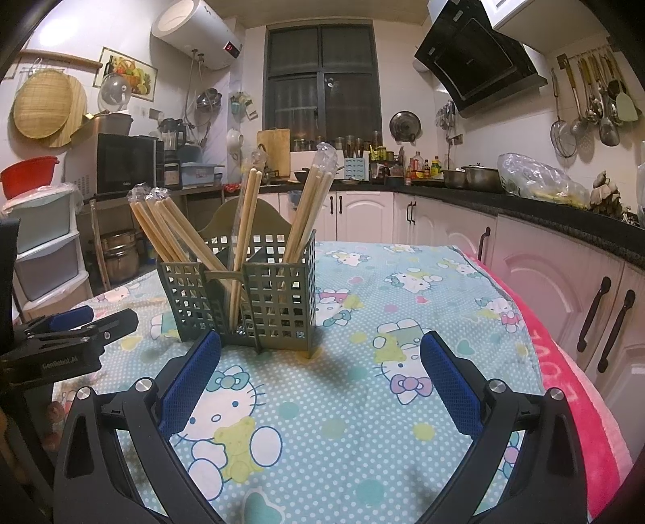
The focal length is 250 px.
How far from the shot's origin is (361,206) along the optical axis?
1678 mm

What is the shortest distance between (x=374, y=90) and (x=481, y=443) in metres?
2.56

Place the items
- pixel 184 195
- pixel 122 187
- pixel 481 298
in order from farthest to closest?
pixel 184 195, pixel 122 187, pixel 481 298

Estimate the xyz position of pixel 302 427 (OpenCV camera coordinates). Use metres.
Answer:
(-0.014, 0.127, 0.163)

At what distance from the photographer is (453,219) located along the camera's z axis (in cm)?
75.5

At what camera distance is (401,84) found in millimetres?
1800

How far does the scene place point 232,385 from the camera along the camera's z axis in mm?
204

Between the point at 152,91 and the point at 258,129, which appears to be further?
the point at 258,129

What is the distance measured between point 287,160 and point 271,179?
22.7 centimetres

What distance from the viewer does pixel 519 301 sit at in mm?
313

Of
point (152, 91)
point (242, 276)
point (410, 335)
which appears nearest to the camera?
point (242, 276)

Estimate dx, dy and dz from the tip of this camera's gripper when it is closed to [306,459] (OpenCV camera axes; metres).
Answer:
(-0.011, 0.099, 0.004)

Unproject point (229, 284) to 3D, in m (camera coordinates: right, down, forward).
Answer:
(-0.094, 0.020, 0.241)

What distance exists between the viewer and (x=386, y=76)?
1803 mm

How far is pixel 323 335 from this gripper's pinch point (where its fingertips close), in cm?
16.3

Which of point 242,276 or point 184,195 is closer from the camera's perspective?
point 242,276

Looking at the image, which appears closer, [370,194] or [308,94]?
[370,194]

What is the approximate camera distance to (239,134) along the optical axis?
74.85 inches

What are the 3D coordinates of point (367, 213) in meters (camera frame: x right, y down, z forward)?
(0.330, -0.363, 1.686)

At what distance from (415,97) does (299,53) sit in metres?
1.30

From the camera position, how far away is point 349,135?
2093 mm

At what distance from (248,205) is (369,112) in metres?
2.33

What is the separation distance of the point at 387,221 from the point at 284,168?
1.08 meters

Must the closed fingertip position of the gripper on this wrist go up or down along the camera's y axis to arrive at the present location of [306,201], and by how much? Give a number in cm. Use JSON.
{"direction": "up", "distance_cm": 9.1}

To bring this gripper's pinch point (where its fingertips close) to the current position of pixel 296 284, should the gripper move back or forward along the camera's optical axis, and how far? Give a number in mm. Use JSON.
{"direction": "forward", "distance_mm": 106}

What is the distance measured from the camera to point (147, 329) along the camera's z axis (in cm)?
27.6

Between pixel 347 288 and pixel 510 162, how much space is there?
49.0cm
